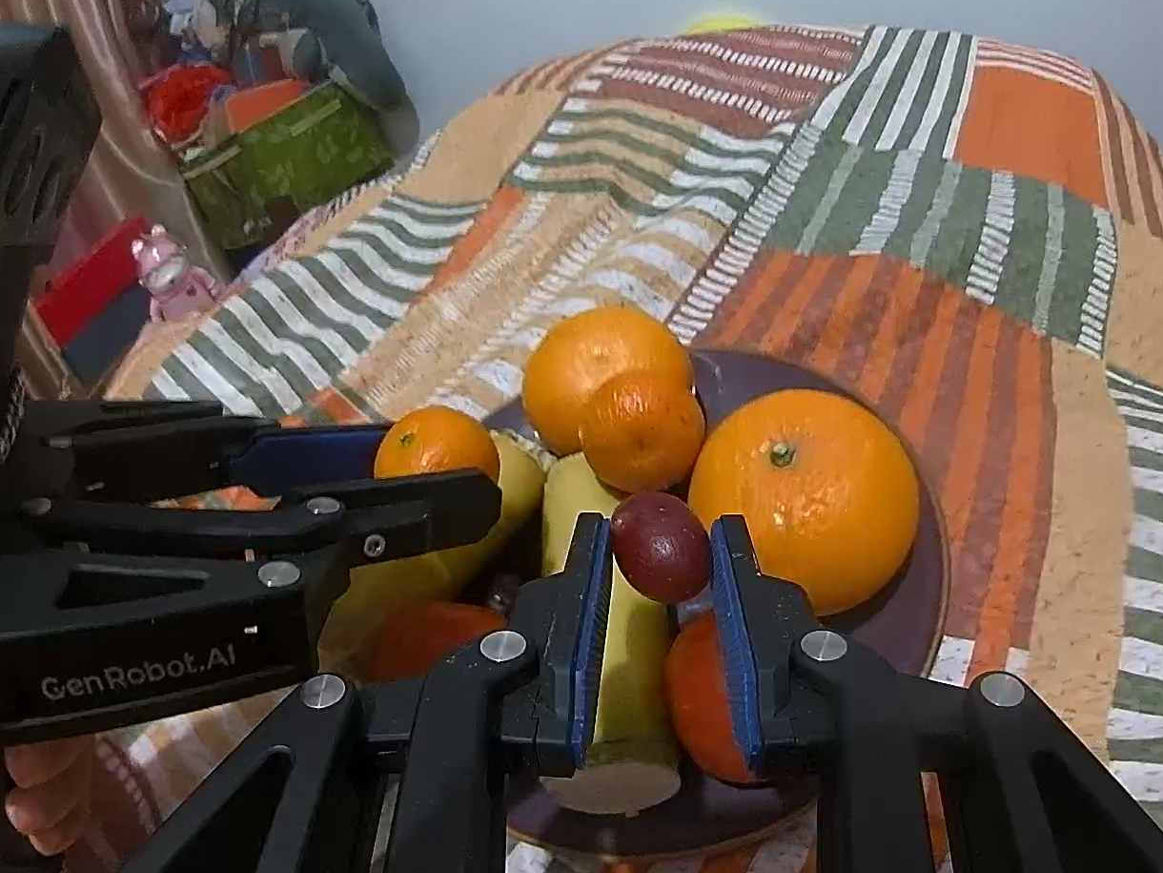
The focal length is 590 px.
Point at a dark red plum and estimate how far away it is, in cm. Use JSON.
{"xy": [659, 545], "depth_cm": 11.4}
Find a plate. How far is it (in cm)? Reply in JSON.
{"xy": [932, 599], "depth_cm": 15.1}
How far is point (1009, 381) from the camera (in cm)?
23.0
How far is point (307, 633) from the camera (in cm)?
7.0
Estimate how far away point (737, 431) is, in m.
0.167
